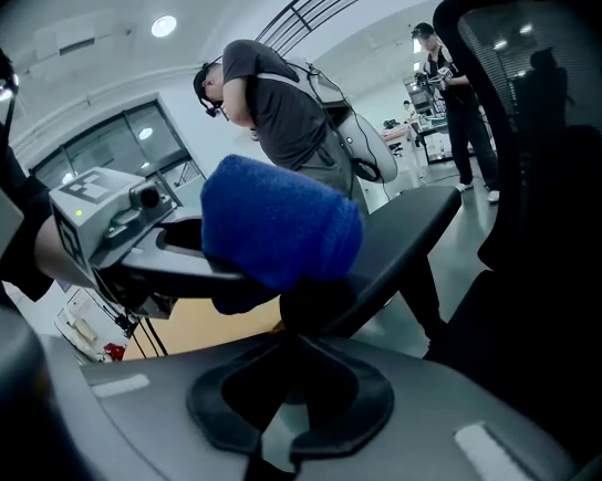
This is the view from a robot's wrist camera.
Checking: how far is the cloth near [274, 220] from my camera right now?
Roughly 0.07 m.

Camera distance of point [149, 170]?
Estimated at 2.75 m.

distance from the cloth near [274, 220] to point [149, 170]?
4.50 m

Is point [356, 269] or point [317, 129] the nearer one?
That would be point [356, 269].

